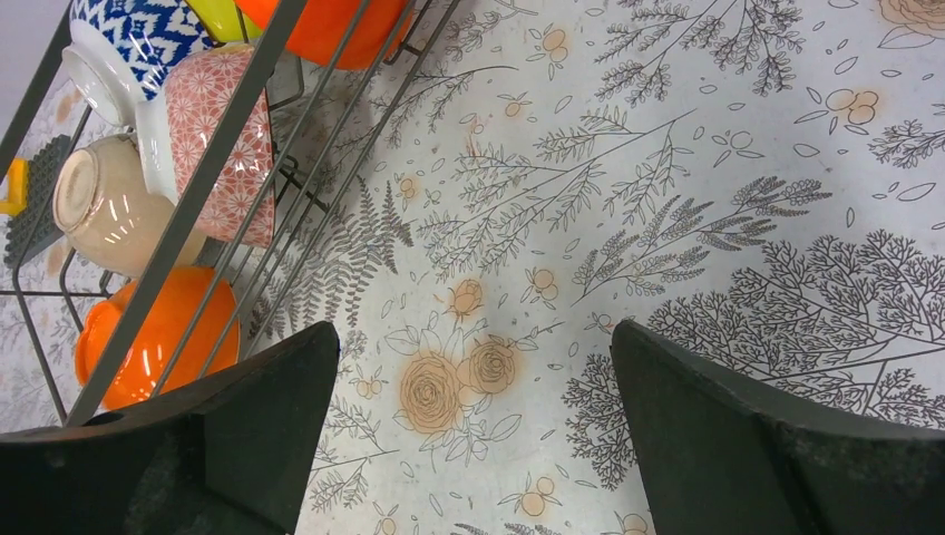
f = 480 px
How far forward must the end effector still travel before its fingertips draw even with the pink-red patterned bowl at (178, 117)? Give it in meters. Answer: About 0.123 m.
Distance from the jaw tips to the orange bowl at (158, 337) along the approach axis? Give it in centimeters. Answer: Still 7.1 cm.
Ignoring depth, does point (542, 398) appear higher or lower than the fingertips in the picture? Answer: In the picture, point (542, 398) appears lower than the fingertips.
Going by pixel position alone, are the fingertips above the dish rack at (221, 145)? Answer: No.
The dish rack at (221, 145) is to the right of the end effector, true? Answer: No
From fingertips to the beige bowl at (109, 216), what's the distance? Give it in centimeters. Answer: Approximately 30.0 cm.
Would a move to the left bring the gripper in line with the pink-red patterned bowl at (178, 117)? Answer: Yes
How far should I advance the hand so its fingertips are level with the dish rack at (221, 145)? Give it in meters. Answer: Around 0.090 m to go.
